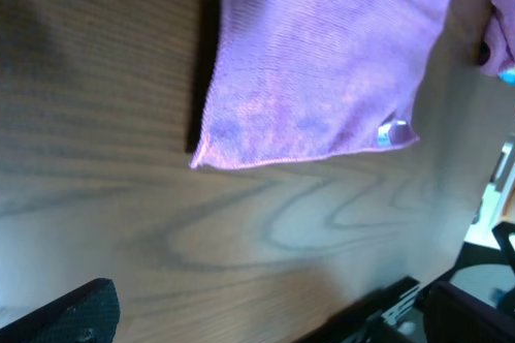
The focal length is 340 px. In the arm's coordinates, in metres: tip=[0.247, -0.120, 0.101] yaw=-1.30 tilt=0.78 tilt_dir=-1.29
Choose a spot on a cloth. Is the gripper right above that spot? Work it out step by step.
Cloth: at (323, 53)
Where the gripper would land: (102, 171)
Error right in the image: about 0.168 m
Error up in the image: about 0.049 m
Image right, in the arm's axes = (cos(yaw), sin(yaw)) = (cos(-1.30), sin(-1.30)) = (0.267, -0.964)
Image up, in the arm's axes = (-sin(yaw), cos(yaw)) = (0.964, 0.267)
Move = error right * image right + error up * image up = 0.168 * (0.267, -0.964) + 0.049 * (0.964, 0.267) = (0.092, -0.149) m
Target = tip + move = (0.247, -0.120) + (0.092, -0.149) = (0.339, -0.269) m
Length of the move = sqrt(0.092^2 + (-0.149)^2) = 0.175 m
Lined up (within 0.02 m)? 0.175 >= 0.02, so no
